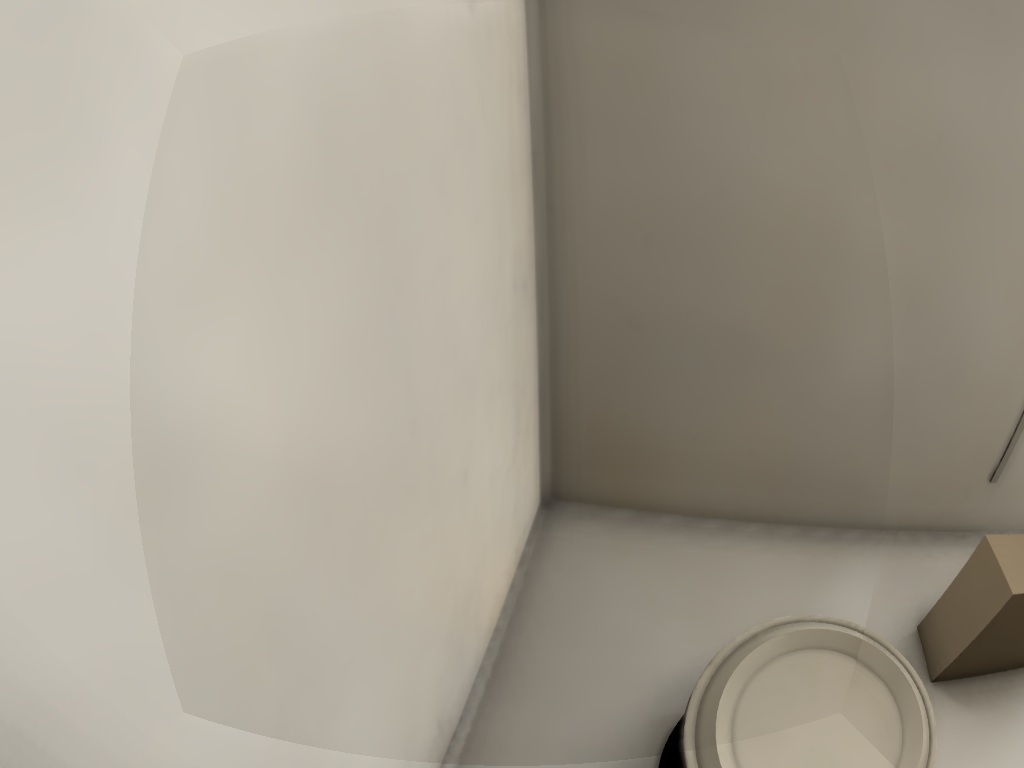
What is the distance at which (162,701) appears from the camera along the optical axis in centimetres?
7.0

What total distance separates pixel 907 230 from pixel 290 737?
0.450 m

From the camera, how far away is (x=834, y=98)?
0.239 meters

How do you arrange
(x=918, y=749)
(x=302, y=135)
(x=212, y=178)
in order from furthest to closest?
1. (x=918, y=749)
2. (x=302, y=135)
3. (x=212, y=178)

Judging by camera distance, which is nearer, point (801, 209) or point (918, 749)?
point (918, 749)

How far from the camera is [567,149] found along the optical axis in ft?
1.032

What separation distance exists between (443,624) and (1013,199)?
1.666 ft

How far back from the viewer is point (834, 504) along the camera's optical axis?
391mm

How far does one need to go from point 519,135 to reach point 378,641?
0.955 ft

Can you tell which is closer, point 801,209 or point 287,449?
point 287,449

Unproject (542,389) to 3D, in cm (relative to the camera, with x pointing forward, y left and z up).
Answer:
(41.5, -2.6, -0.5)

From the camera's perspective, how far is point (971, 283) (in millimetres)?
258

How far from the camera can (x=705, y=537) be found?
427mm

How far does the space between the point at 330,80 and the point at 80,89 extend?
0.075 m

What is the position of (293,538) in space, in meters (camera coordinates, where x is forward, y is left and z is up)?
(0.120, 0.060, -0.043)

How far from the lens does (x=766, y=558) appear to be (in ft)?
1.292

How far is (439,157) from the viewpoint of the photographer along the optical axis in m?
0.182

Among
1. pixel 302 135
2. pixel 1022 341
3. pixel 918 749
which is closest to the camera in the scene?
pixel 302 135

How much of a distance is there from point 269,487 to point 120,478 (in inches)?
1.76

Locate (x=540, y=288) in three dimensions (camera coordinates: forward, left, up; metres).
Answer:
(0.370, -0.022, 0.074)

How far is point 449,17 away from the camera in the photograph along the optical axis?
0.167m

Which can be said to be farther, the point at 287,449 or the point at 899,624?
the point at 899,624

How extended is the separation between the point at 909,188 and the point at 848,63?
99mm
